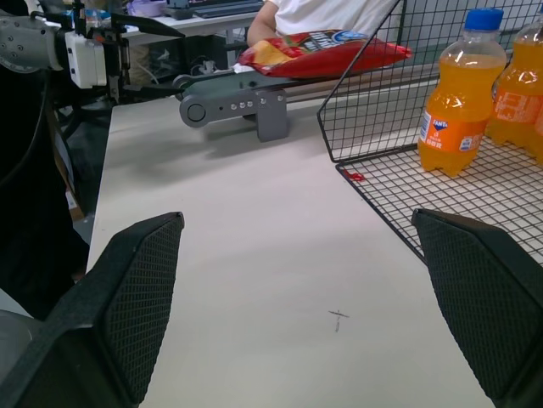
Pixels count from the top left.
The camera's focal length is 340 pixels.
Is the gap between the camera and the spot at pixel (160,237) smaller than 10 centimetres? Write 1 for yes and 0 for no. 1
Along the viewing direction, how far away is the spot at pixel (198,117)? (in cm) about 42.4 centimetres
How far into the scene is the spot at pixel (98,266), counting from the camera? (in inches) about 2.6 inches
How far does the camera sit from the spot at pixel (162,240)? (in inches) about 3.3 inches
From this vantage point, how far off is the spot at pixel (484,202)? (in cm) about 33.4 centimetres
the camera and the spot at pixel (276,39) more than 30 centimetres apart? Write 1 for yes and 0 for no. 1
